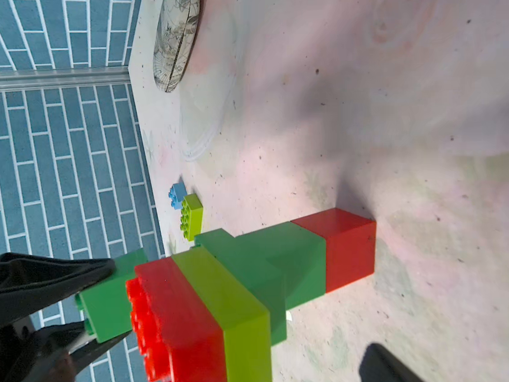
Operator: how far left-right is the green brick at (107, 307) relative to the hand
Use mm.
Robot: Should be 59 millimeters to the left.
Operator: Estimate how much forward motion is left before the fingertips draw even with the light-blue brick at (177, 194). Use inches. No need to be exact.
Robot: Approximately 15 inches.
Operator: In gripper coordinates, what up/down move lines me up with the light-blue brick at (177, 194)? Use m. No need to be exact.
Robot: Shift 0.16 meters down.
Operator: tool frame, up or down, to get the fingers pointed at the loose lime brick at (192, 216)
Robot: You'd move down.
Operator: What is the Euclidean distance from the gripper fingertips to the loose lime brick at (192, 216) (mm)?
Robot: It's 363 millimeters.
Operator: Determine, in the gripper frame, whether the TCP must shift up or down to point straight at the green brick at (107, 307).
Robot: Move down.
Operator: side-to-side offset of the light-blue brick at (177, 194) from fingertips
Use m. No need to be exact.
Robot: 0.06 meters to the left, more or less.
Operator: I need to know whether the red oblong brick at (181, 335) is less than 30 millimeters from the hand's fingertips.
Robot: Yes.
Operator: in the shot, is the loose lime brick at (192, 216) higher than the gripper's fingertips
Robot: Yes.
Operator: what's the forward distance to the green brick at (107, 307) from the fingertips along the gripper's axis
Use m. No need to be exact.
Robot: Approximately 0.06 meters.
